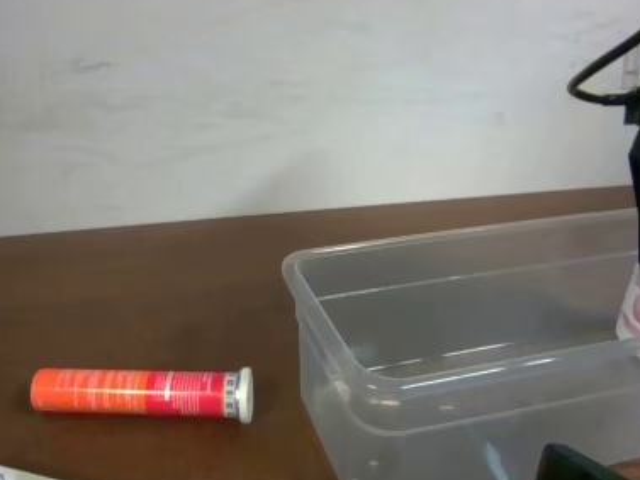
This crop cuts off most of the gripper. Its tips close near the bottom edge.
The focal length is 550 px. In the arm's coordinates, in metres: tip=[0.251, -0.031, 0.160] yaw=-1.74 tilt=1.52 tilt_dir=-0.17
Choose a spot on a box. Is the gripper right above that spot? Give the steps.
Box: at (535, 385)
Where the gripper would land: below the picture
Gap right in the picture ~ 0.123 m
Gap up in the picture ~ 0.135 m
Picture right, in the arm's axes = (cos(yaw), sin(yaw)) = (cos(-1.74), sin(-1.74)) = (-0.168, -0.986)
Picture up, in the arm's axes = (-sin(yaw), cos(yaw)) = (0.986, -0.168)
Move = gap right * picture right + gap up * picture up = 0.123 * (-0.168, -0.986) + 0.135 * (0.986, -0.168) = (0.112, -0.144) m
Target = tip + move = (0.251, -0.031) + (0.112, -0.144) = (0.363, -0.175) m
Distance to move = sqrt(0.112**2 + (-0.144)**2) = 0.182 m
Lined up (within 0.02 m)? 0.182 >= 0.02, so no
